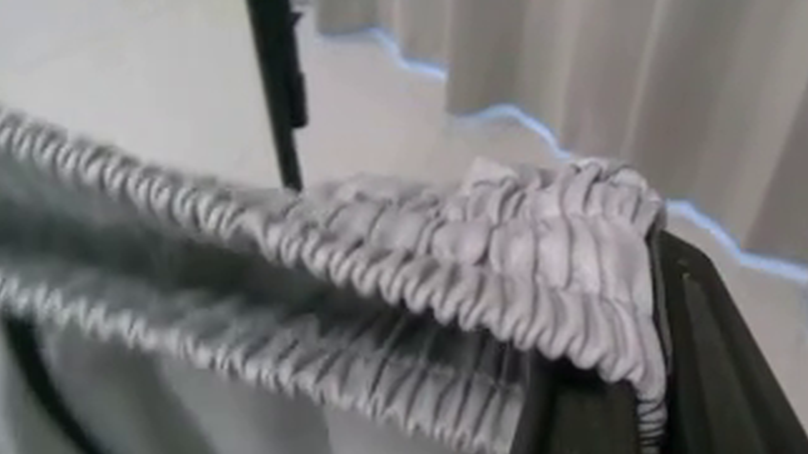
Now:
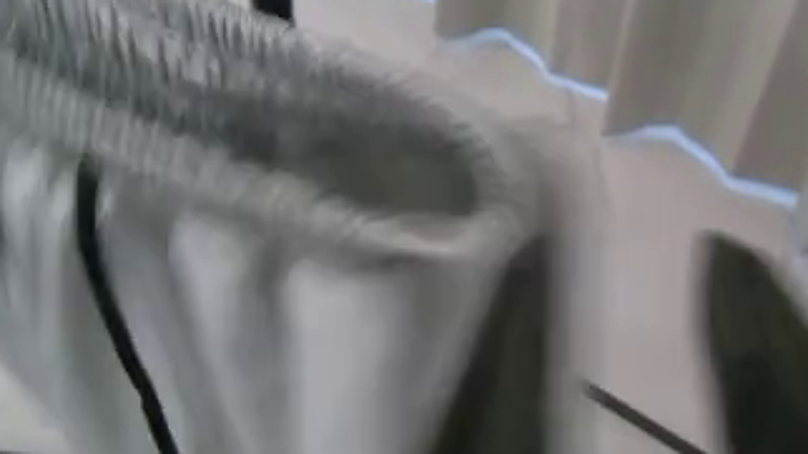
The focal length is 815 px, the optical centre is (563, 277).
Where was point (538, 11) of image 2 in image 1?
[547, 90]
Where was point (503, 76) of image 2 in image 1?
[513, 153]
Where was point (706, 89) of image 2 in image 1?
[717, 166]
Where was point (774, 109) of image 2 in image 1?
[785, 187]
